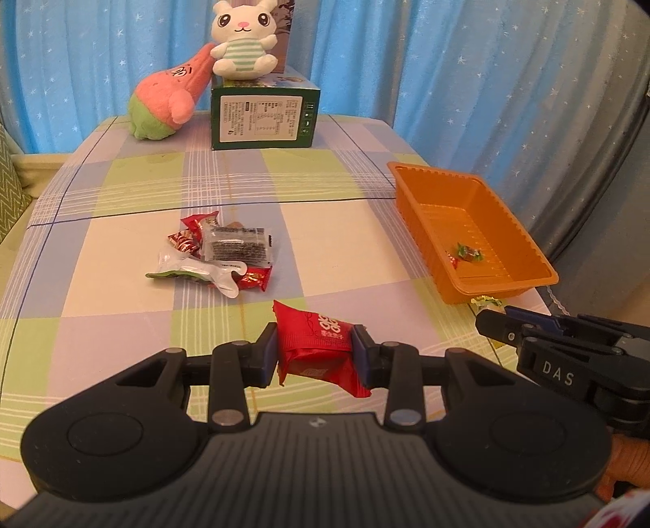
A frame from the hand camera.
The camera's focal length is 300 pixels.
The z-distance from the camera to pixel [103, 190] is 41 cm.
The z-distance from the camera to pixel [194, 195] is 44 cm.
The z-distance from the camera to pixel [199, 262] is 32 cm.
